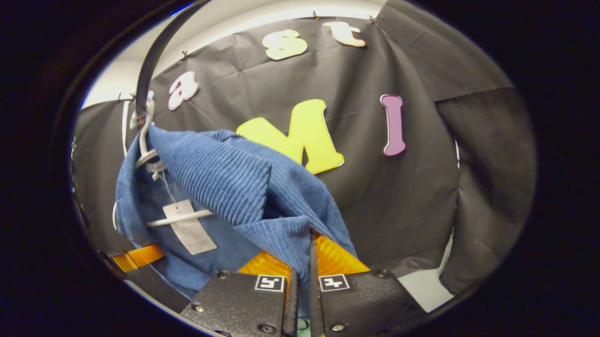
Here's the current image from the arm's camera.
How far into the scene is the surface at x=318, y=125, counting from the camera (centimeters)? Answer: Its depth is about 52.9 centimeters.
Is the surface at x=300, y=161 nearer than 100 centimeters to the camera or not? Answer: yes
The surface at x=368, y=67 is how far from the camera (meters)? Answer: That's 0.503 meters.
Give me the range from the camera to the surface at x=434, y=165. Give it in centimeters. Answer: Approximately 56.2 centimeters.
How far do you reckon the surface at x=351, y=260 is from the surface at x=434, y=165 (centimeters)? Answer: I get 79.6 centimeters.
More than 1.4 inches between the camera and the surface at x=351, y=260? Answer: yes
